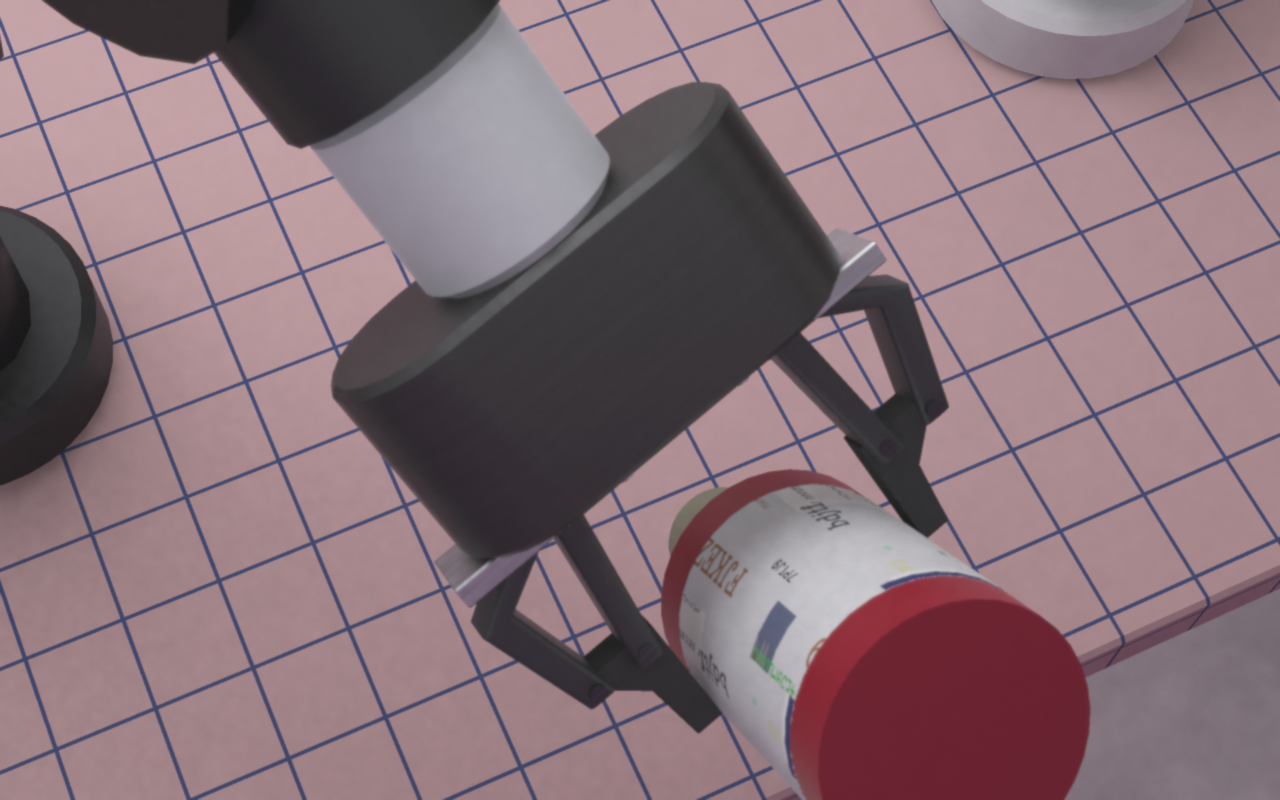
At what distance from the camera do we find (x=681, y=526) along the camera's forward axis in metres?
0.55

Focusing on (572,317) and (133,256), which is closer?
(572,317)

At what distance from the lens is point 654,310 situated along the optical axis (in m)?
0.43

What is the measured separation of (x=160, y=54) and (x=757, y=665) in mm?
186

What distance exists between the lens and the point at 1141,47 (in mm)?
751

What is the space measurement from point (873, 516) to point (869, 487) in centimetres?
21.0

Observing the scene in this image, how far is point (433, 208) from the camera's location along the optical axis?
415 millimetres

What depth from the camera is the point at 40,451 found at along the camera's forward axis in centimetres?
67.0

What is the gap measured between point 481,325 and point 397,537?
0.874ft

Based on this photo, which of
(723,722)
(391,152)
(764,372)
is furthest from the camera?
(764,372)

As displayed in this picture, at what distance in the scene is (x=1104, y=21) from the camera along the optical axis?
2.405 ft

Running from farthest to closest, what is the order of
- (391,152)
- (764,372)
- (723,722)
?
(764,372) > (723,722) > (391,152)

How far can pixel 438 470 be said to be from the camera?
0.43m

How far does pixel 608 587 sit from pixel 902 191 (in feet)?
1.05

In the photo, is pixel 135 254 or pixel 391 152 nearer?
pixel 391 152

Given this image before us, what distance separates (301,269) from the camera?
719mm

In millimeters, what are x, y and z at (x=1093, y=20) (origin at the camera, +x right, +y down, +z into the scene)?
(167, -140, 733)

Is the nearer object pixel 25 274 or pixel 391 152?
pixel 391 152

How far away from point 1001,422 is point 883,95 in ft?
0.47

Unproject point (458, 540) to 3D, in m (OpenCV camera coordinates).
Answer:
(-0.041, 0.032, 0.449)

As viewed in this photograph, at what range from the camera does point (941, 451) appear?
0.69 m

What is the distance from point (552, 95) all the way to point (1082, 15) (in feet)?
1.20

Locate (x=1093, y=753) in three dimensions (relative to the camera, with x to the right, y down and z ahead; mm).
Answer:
(313, 244, 1372)
